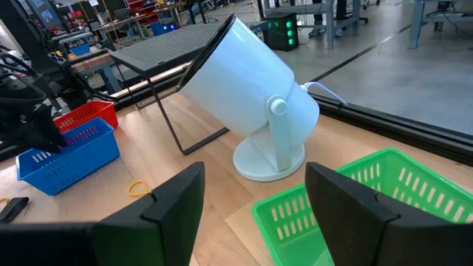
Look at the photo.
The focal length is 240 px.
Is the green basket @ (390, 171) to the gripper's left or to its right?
Right, judging by the image.
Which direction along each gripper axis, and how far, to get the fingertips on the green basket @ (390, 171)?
It's 14.1 centimeters to the right, 6.3 centimeters down and 11.0 centimeters forward in the gripper's frame.
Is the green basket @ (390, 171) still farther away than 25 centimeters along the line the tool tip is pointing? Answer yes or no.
no
